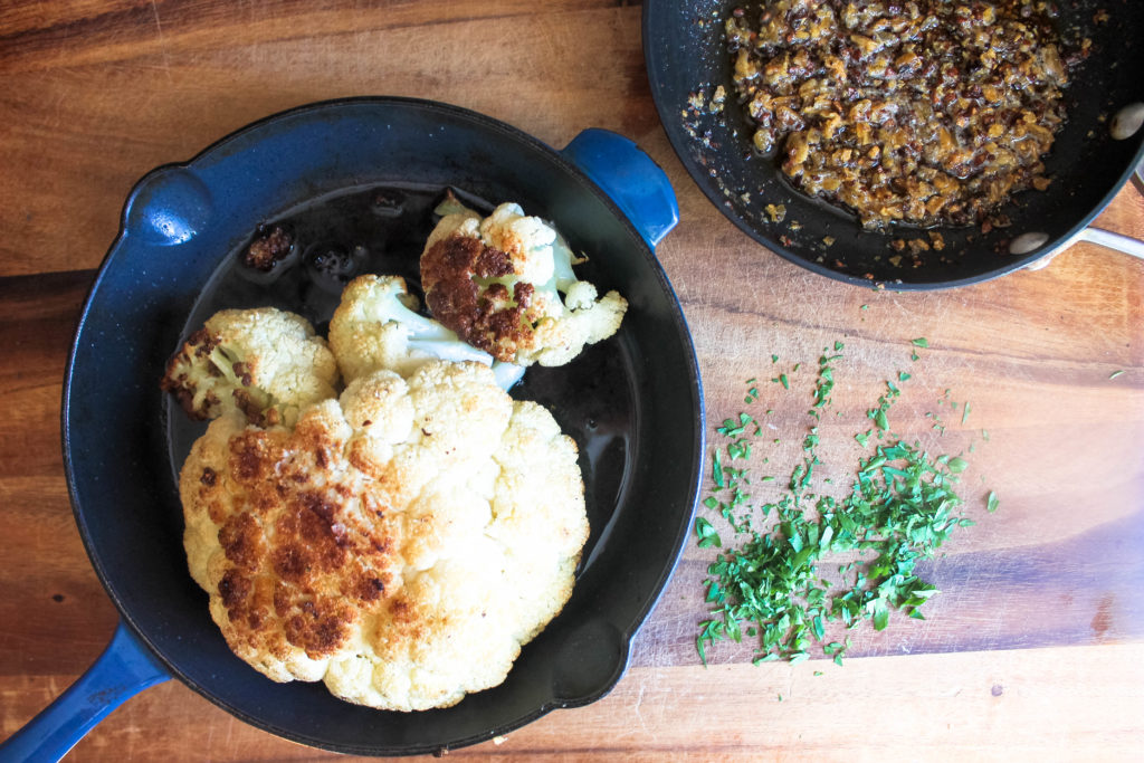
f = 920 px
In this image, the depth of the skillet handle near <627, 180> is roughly 0.406 m.
